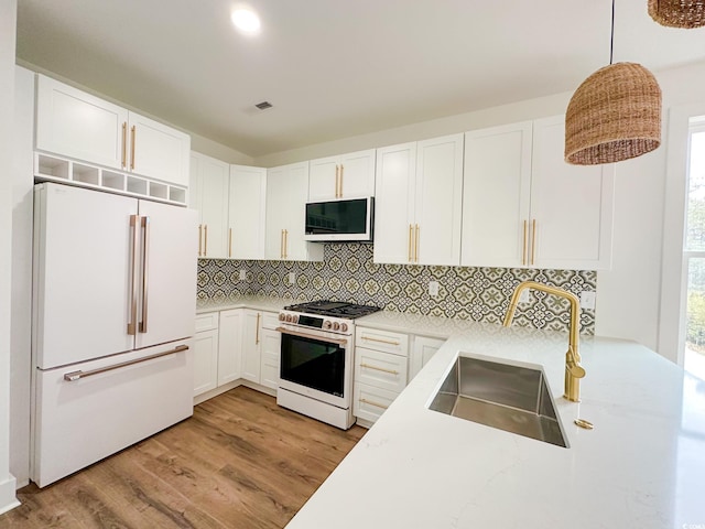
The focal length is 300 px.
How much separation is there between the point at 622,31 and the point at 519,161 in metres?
0.79

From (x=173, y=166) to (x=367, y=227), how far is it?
1.66 m

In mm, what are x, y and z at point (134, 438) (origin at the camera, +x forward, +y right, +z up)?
(2150, -1551, -1237)

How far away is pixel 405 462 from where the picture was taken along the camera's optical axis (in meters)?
0.73

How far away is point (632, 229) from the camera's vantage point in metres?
2.10

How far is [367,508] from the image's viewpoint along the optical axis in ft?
1.88

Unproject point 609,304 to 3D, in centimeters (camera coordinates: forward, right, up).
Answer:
(215, 184, -29)

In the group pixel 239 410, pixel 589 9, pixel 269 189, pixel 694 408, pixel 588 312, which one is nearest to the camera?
pixel 694 408

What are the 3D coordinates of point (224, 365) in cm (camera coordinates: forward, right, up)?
(299, -127, -100)

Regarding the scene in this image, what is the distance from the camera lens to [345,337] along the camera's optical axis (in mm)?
2465

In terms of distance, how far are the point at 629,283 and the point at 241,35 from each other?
299 cm

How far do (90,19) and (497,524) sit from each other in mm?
2745

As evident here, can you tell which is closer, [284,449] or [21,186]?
[21,186]

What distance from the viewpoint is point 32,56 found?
2.01 meters

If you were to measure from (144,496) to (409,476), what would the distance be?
1904 mm

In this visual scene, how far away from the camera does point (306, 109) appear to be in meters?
2.64

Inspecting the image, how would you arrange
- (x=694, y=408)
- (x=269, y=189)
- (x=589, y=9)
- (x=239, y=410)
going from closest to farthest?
(x=694, y=408) → (x=589, y=9) → (x=239, y=410) → (x=269, y=189)

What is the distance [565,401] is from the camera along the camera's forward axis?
108 cm

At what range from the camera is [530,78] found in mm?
2119

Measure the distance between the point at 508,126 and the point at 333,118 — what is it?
1486mm

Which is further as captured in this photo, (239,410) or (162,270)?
(239,410)

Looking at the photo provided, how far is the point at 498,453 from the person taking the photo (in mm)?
779

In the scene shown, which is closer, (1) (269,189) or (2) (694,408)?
(2) (694,408)
